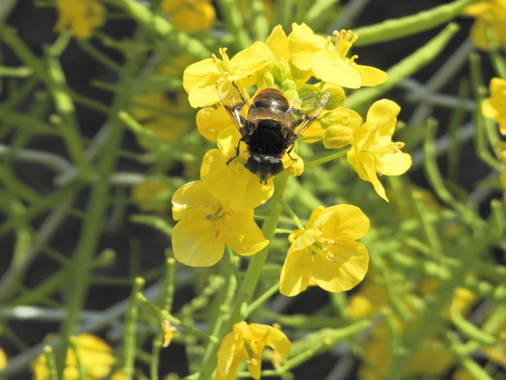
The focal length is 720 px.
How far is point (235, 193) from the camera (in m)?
0.096
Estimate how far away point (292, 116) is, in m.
0.106
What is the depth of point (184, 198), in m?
0.100
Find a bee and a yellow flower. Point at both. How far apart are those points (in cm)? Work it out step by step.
Bee: at (268, 124), depth ≈ 10.5 cm
Yellow flower: at (378, 146), depth ≈ 10.4 cm
Difference across the image ≈ 1.6 cm
Depth difference = 10.5 − 10.4 = 0.1 cm
Straight-line distance = √(difference across the image² + depth difference²) = √(1.6² + 0.1²) = 1.6 cm
